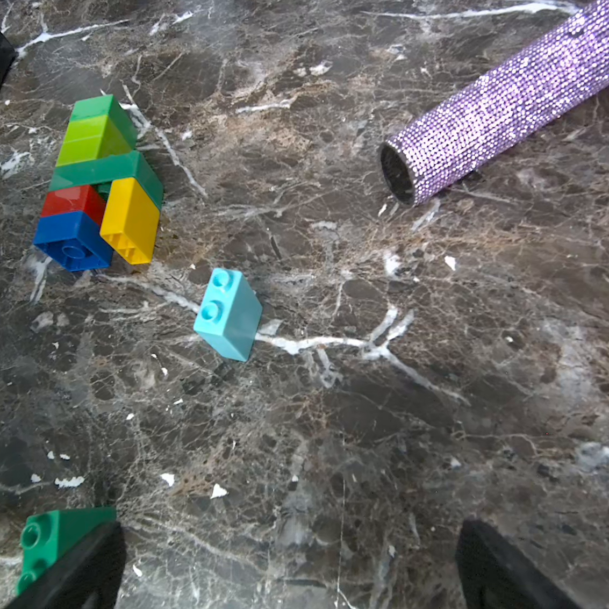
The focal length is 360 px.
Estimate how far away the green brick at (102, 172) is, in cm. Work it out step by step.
Actual size: about 6.5 cm
Endpoints: (61, 166), (159, 181)
Size in the image = sqrt((159 - 61)^2 + (181 - 166)^2) = 99 px
Depth = focal length * actual size / size in the image = 360 * 6.5 / 99 = 23.6 cm
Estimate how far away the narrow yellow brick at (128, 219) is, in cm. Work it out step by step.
Actual size: about 3.4 cm
Endpoints: (104, 215), (157, 225)
Size in the image = sqrt((157 - 104)^2 + (225 - 215)^2) = 54 px
Depth = focal length * actual size / size in the image = 360 * 3.4 / 54 = 22.7 cm
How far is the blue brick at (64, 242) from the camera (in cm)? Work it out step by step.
Actual size: about 4.0 cm
Endpoints: (35, 246), (102, 238)
Size in the image = sqrt((102 - 35)^2 + (246 - 238)^2) = 67 px
Depth = focal length * actual size / size in the image = 360 * 4.0 / 67 = 21.5 cm
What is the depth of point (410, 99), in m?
0.243
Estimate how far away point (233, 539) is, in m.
0.170
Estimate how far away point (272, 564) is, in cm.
16.3
